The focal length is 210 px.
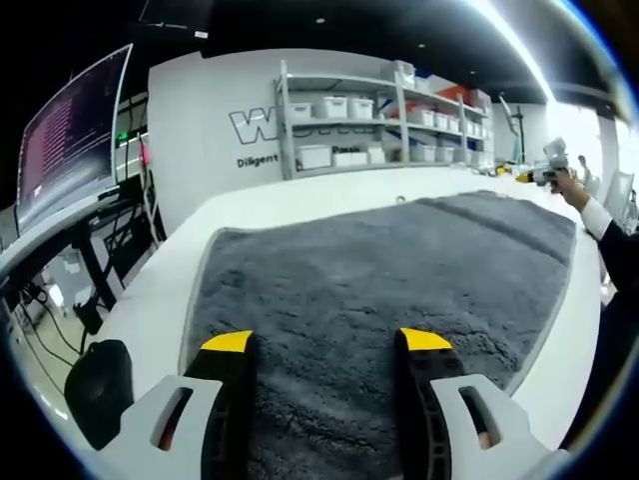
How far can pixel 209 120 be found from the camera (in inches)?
81.87

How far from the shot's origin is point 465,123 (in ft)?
8.990

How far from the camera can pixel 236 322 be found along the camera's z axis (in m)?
0.143

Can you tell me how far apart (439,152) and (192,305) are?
3.668m

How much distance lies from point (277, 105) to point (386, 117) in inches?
66.80

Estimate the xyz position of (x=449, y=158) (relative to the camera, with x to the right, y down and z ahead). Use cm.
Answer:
(210.5, -132.7, 288.3)

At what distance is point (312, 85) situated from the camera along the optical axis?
2.129m

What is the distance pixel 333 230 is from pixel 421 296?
6.73 inches

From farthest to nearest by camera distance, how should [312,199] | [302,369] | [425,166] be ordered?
1. [425,166]
2. [312,199]
3. [302,369]

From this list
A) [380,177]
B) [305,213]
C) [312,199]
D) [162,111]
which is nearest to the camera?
[305,213]

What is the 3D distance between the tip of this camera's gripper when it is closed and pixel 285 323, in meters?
0.031

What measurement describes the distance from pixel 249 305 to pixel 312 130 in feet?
9.523

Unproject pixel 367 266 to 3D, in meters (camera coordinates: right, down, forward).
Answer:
(0.044, 0.027, 0.202)

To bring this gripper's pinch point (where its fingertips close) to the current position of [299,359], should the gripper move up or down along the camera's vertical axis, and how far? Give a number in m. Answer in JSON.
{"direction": "down", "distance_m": 0.022}

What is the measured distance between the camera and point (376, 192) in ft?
1.778

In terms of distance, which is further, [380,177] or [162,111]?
[162,111]

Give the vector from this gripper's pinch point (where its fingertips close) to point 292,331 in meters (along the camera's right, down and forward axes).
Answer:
(-0.018, 0.013, 0.010)

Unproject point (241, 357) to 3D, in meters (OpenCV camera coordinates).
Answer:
(-0.038, 0.055, 0.082)

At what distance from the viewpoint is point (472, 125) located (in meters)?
2.944

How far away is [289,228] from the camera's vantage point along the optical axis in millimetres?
314

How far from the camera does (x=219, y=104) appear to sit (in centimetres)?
205.7

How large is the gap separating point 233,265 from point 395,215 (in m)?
0.258

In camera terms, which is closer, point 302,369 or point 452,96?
point 302,369

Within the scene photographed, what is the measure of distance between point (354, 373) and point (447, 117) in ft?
12.698

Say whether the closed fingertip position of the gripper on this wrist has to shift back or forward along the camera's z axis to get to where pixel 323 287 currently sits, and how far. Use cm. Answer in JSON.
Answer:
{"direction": "forward", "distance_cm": 5.5}

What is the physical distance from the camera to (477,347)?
3.56 inches

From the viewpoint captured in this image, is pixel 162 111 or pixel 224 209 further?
pixel 162 111
